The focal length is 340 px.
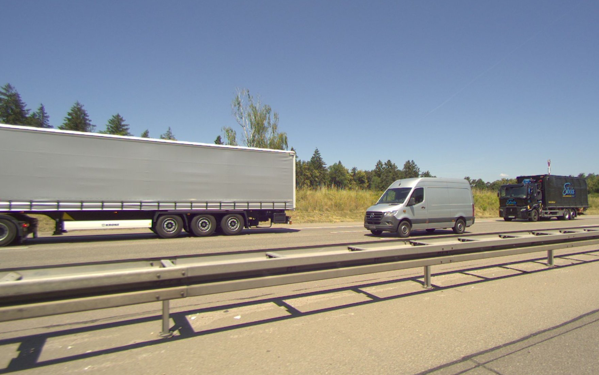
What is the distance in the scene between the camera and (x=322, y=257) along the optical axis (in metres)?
4.08

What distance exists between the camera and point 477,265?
6878mm

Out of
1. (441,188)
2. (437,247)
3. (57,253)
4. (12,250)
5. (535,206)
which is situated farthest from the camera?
(535,206)

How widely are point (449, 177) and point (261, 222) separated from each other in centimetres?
935

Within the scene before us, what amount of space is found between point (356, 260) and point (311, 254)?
732mm

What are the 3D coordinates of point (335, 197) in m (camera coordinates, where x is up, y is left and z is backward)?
(-0.88, -3.35, -30.88)

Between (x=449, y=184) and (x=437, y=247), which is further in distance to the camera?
(x=449, y=184)

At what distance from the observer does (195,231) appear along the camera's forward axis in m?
16.1

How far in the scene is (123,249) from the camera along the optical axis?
32.3 ft

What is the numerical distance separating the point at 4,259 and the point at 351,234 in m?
11.0

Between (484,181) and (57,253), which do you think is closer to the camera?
(57,253)

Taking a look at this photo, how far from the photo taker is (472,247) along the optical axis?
18.2 feet

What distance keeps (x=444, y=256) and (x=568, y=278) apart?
2.75 meters

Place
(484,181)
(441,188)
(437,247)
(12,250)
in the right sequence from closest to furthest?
(437,247)
(12,250)
(441,188)
(484,181)

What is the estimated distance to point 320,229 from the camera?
56.1ft

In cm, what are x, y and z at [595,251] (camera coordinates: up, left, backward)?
(-168, -805, -882)

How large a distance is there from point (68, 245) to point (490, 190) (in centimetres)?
1857

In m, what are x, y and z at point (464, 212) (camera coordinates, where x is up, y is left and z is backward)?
(-1.17, -8.07, -16.05)

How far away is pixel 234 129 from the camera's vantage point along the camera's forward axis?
165 feet

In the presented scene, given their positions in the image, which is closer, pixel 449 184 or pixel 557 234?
pixel 557 234

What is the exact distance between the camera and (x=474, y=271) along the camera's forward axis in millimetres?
6434

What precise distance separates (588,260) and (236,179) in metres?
12.8

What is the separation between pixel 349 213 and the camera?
29.0 metres
